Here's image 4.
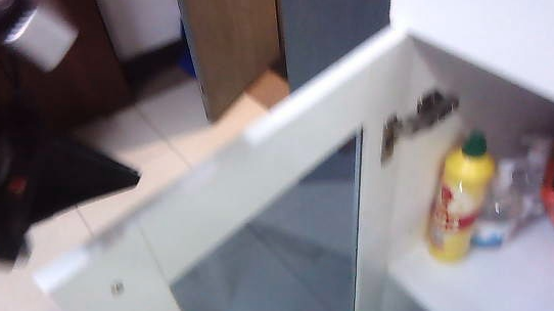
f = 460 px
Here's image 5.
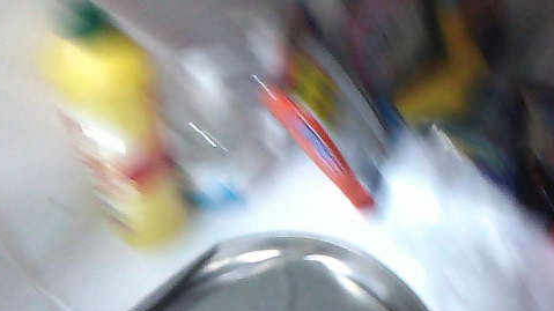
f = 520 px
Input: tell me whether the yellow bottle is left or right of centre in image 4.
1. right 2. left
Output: 1
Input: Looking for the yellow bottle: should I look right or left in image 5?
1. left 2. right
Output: 1
